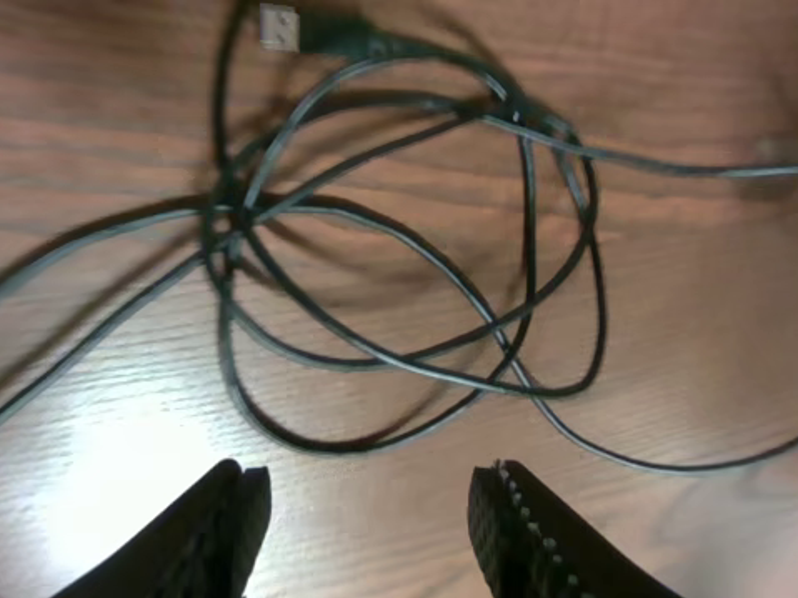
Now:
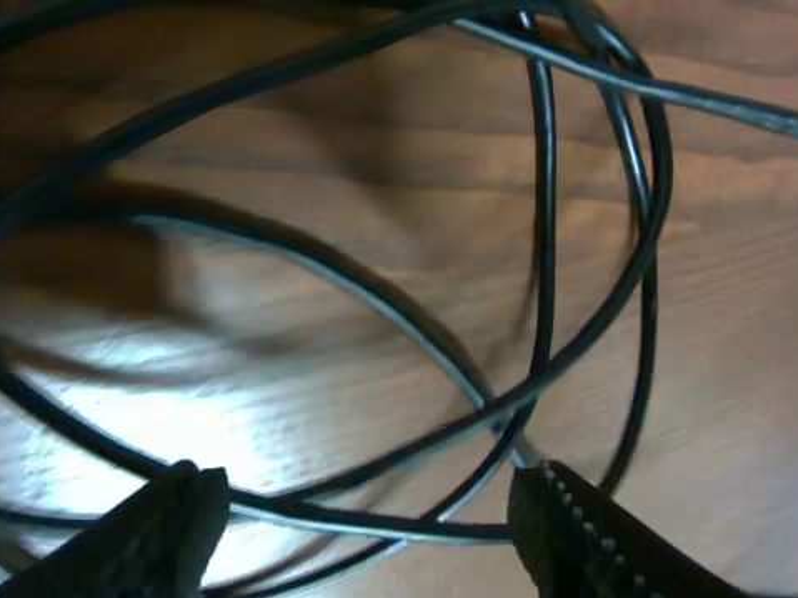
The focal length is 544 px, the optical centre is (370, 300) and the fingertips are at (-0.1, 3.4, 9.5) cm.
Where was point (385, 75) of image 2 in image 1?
[445, 144]
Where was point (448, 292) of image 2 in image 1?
[474, 265]
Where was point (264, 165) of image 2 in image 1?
[384, 188]
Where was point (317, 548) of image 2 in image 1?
[410, 416]
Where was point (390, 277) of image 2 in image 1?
[444, 253]
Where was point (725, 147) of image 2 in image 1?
[637, 189]
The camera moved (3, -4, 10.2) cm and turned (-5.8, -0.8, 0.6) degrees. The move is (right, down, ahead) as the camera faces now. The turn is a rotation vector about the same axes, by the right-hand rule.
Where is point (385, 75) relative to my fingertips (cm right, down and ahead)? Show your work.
Same point in image 1: (445, 144)
Lens distortion: small
With the camera's turn undone = (445, 144) rotated by (5.8, 0.8, -0.6) degrees = (454, 81)
Parallax in x = 454 - 385 = 69 px
Pixels from centre = 454 - 370 = 84 px
Depth = (focal length * move right - pixels from centre * move ahead) / parallax = (544 * 3 - 84 * 10.2) / 69 = (1632 - 856.8) / 69 = 775.2 / 69 = 11.2 cm
Right of the camera = (x - centre x) * depth / focal length = (385 - 370) * 11.2 / 544 = 0.3 cm
Down from the camera = (y - centre y) * depth / focal length = (75 - 300) * 11.2 / 544 = -4.6 cm
Offset = (right, down, depth) - fingertips = (0.3, -4.6, 11.2) - (-0.1, 3.4, 9.5) = (0.4, -8.0, 1.7) cm
Between the fingers? no
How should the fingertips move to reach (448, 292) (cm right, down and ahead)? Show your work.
Same point in image 1: (474, 265)
Lens distortion: small
With the camera's turn undone = (474, 265) rotated by (5.8, 0.8, -0.6) degrees = (483, 208)
Parallax in y = 208 - 292 = -84 px
Pixels from centre = 208 - 300 = -92 px
Depth = (focal length * move down - pixels from centre * move ahead) / parallax = (544 * (-4) - (-92) * 10.2) / (-84) = (-2176 - (-938.4)) / (-84) = -1237.6 / (-84) = 14.7 cm
Right of the camera = (x - centre x) * depth / focal length = (448 - 370) * 14.7 / 544 = 2.1 cm
Down from the camera = (y - centre y) * depth / focal length = (292 - 300) * 14.7 / 544 = -0.2 cm
Offset = (right, down, depth) - fingertips = (2.1, -0.2, 14.7) - (-0.1, 3.4, 9.5) = (2.2, -3.6, 5.2) cm
Between the fingers? no
